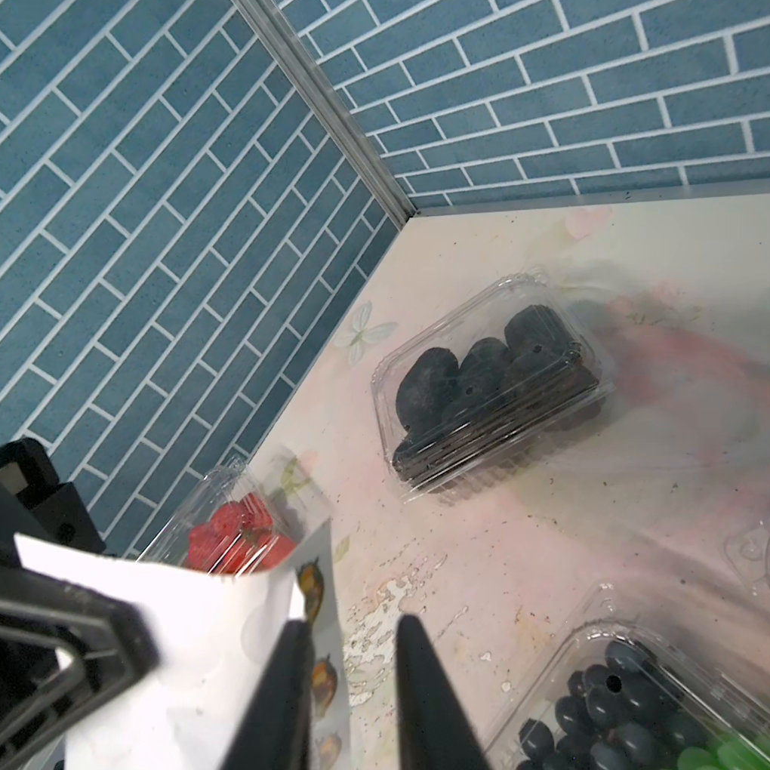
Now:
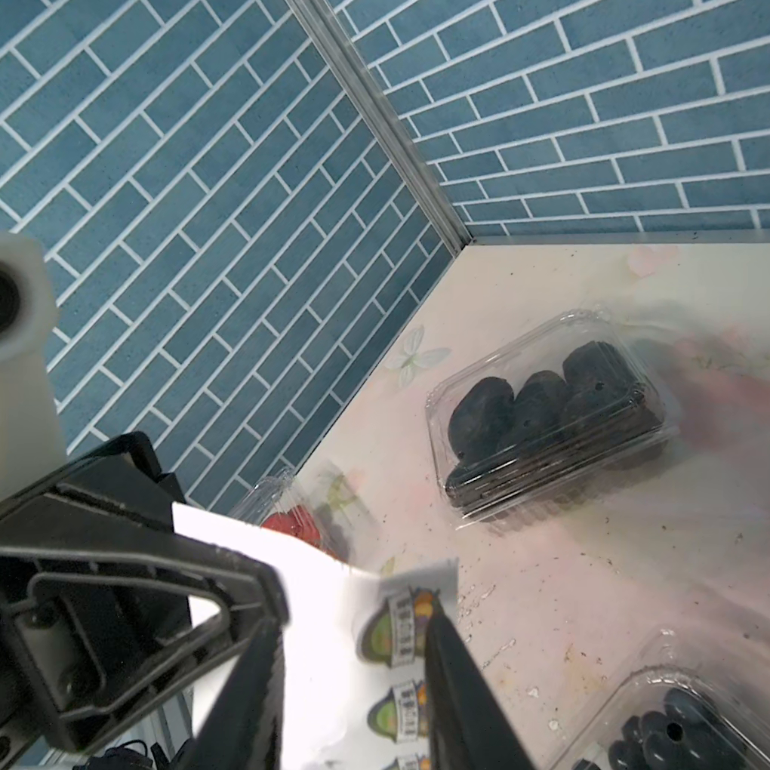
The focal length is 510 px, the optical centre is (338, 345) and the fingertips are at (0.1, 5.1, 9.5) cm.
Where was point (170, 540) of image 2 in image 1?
[15, 578]
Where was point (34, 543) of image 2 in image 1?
out of view
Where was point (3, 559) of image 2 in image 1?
out of view
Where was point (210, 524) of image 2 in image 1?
[59, 557]
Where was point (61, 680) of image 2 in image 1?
out of view
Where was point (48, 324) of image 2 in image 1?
out of view
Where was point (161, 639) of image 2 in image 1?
[36, 680]
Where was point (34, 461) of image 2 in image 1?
out of view
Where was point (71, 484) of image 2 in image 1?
out of view
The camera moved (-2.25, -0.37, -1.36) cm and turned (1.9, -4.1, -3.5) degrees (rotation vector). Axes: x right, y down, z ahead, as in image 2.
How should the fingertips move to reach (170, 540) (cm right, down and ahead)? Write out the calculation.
Match in image 1: (15, 578)
Lens distortion: small
Without the rotation = (15, 578) rotated by (-1.9, 4.1, 3.5) degrees = (46, 570)
Disparity in x = 46 − 170 = -124 px
Pixels from centre = 46 − 338 = -292 px
Depth = (focal length × move right − pixels from centre × move ahead) / disparity = (510 × (-2.25) − (-292) × (-1.36)) / (-124) = (-1147.5 − 397.12) / (-124) = -1544.62 / (-124) = 12.5 cm
Right of the camera ≈ -4.1 cm
Down from the camera ≈ 4.5 cm
From the fingertips = (right, down, depth) − fingertips = (-4.1, 4.5, 12.5) − (0.1, 5.1, 9.5) = (-4.2, -0.6, 3.0) cm
Would the fingertips close on that exact spot? no
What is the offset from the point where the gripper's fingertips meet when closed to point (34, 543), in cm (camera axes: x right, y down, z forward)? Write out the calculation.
Match in image 1: out of view, so can't triangulate
Estimated depth ≈ 12.8 cm
Right of the camera ≈ -7.7 cm
Down from the camera ≈ 4.6 cm
From the fingertips = (right, down, depth) − fingertips = (-7.7, 4.6, 12.8) − (0.1, 5.1, 9.5) = (-7.8, -0.5, 3.3) cm
Would the fingertips close on that exact spot? no
